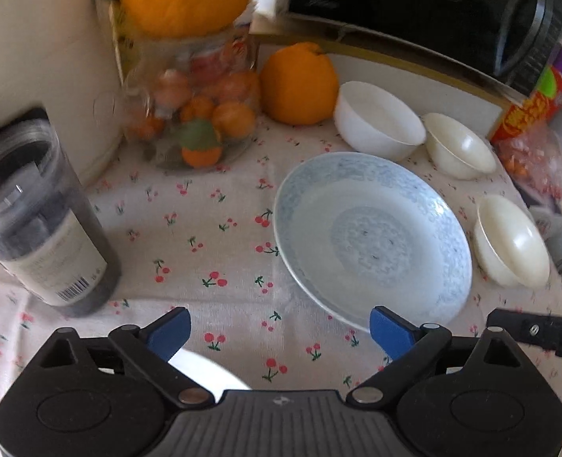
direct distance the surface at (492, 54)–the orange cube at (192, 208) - Not in view.
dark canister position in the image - (45, 225)
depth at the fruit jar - 233 mm.
